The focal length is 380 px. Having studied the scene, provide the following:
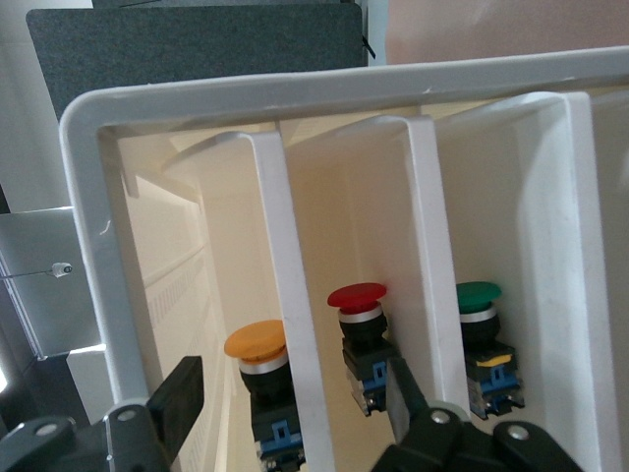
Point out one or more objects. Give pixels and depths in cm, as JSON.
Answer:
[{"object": "green-capped button", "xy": [479, 295], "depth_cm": 23.4}, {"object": "red-capped button", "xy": [358, 300], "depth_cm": 23.8}]

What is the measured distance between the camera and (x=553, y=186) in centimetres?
18.1

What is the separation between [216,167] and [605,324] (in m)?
0.209

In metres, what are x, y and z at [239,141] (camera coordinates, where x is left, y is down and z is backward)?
(0.031, -0.040, -0.152)

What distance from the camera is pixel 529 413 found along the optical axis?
0.742 feet

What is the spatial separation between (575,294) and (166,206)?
0.236 m

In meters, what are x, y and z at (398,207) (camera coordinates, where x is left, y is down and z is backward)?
(-0.041, -0.016, -0.191)

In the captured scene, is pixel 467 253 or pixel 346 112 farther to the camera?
pixel 467 253

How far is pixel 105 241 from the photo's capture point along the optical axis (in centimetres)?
13.4

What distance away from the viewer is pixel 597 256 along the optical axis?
0.170 m

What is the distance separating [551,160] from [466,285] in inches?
3.92

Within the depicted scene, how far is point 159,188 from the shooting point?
0.234 m

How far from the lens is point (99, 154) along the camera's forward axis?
13.1cm

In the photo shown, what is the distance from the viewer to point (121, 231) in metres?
0.140

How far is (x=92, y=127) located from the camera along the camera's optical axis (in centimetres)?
13.0

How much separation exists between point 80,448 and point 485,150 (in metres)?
0.230

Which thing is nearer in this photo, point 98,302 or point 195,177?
point 98,302

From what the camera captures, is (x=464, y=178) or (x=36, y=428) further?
(x=464, y=178)
